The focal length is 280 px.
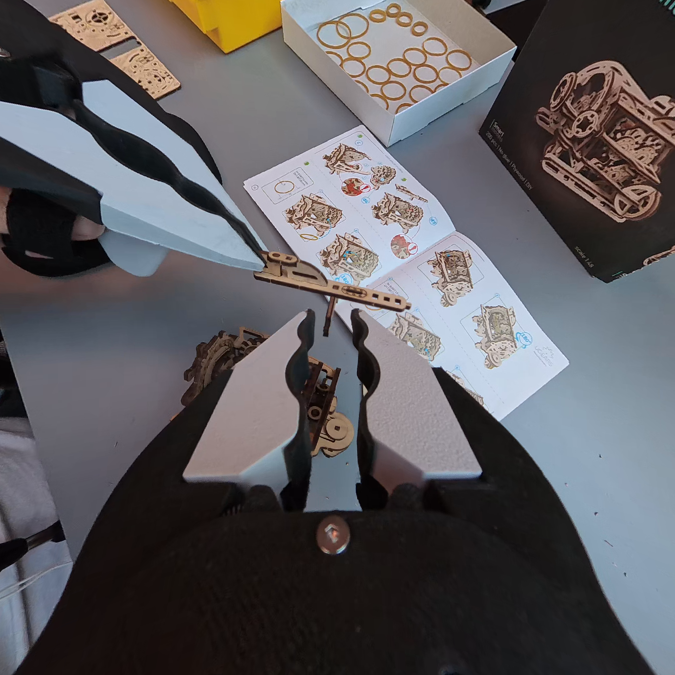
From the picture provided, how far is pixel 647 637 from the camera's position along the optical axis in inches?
7.55

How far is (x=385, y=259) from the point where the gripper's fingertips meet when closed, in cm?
12.2

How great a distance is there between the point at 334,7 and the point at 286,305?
36.1cm

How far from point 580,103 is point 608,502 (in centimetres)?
30.1

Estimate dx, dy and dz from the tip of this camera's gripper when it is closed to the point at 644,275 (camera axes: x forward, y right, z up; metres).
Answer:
(0.113, 0.289, 0.045)

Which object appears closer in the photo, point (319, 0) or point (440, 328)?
point (440, 328)

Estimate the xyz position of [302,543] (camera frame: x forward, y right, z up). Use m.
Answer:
(0.049, -0.006, -0.036)

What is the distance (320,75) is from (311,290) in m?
0.30

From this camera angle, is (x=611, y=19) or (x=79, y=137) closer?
(x=79, y=137)

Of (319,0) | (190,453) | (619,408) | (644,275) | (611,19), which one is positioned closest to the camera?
(190,453)

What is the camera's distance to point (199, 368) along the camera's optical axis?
15.5cm

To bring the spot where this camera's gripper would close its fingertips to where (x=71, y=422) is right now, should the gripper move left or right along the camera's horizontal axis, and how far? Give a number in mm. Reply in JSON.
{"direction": "left", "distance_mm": 196}

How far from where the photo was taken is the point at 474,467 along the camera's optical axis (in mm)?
65

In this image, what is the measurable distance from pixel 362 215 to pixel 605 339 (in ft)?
0.79

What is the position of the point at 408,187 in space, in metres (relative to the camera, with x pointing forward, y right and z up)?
(0.270, 0.068, 0.143)

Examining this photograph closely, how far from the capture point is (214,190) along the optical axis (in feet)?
0.44

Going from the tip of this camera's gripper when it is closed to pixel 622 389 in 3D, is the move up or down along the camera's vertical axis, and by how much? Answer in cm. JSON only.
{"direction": "down", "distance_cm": 5.7}

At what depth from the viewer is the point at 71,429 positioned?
0.686ft

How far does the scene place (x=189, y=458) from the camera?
67 millimetres

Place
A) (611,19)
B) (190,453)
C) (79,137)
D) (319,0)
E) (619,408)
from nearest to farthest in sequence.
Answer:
(190,453) → (79,137) → (611,19) → (619,408) → (319,0)

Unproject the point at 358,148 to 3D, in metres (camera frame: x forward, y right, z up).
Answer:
(0.284, 0.021, 0.189)

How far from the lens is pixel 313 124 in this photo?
295mm

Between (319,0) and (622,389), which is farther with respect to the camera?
(319,0)

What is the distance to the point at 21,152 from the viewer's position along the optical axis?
93 millimetres

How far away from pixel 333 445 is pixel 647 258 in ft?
0.92

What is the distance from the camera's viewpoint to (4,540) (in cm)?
19.3

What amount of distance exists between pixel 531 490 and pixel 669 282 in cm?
34.9
